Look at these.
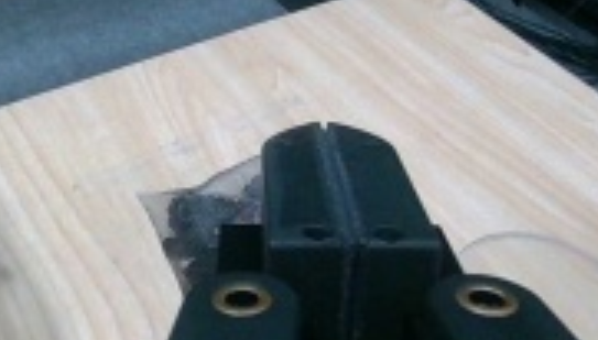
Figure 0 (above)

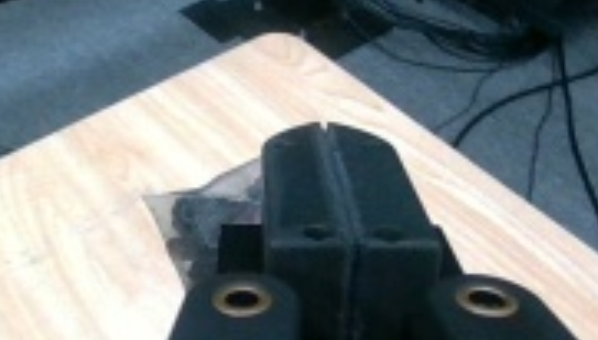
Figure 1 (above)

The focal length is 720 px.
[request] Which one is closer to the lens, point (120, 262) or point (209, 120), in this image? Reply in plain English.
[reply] Point (120, 262) is closer.
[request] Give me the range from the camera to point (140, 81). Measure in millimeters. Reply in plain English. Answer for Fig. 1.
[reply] Around 1479 millimetres.
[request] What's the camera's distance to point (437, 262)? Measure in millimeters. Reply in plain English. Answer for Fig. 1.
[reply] Its depth is about 83 millimetres.
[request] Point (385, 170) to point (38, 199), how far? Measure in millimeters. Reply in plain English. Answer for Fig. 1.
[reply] 375 millimetres or so.
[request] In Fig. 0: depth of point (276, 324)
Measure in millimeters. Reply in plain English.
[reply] Close to 70 millimetres.
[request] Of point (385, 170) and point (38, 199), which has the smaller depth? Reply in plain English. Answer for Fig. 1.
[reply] I'd say point (385, 170).
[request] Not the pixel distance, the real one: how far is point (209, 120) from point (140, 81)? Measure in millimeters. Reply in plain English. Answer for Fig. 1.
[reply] My estimate is 1022 millimetres.
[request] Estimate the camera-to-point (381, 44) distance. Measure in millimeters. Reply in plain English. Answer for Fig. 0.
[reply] It's 512 millimetres away.
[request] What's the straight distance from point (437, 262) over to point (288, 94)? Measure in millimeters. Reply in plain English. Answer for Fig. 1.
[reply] Around 456 millimetres.
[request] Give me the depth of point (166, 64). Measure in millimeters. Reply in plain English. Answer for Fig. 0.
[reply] Roughly 464 millimetres.
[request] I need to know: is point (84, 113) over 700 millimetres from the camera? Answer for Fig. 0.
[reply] No.
